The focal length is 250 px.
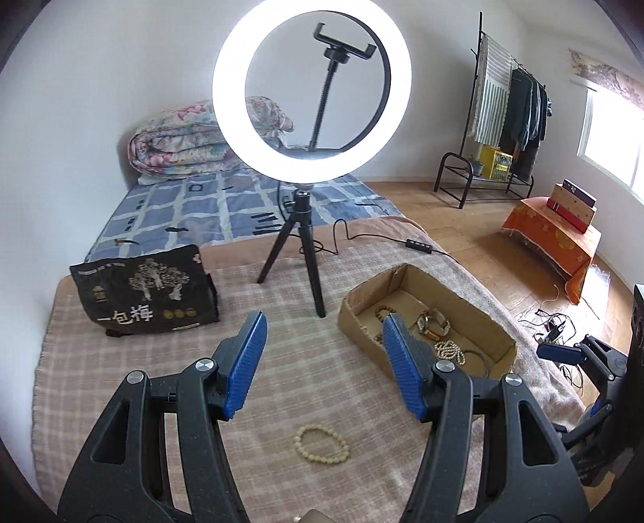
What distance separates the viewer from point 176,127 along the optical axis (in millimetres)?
774

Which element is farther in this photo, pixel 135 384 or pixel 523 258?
pixel 523 258

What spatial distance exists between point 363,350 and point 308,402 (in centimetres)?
11.1

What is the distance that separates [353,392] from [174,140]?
3.494 ft

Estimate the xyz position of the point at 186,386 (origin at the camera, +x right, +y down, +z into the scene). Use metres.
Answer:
(-0.043, 0.041, 0.061)

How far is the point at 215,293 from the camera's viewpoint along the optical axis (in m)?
0.399

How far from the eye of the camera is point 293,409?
0.268 meters

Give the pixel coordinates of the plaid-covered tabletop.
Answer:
[87, 382]

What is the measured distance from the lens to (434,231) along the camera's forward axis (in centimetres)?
136.0

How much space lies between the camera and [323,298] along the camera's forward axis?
0.435 m

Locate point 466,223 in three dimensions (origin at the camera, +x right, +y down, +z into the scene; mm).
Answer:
(1001, -215, 1511)

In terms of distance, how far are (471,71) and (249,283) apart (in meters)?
2.572

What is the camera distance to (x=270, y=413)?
0.855ft

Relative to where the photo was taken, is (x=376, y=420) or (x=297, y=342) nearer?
(x=376, y=420)

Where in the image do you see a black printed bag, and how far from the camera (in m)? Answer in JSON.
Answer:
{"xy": [147, 291], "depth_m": 0.294}

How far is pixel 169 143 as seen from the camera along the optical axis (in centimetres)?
81.0

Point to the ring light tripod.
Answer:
(310, 257)

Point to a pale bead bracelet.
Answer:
(322, 443)

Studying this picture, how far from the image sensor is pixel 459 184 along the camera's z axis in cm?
213.8

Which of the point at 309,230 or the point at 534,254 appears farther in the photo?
the point at 534,254

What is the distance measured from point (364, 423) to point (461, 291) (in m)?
0.344
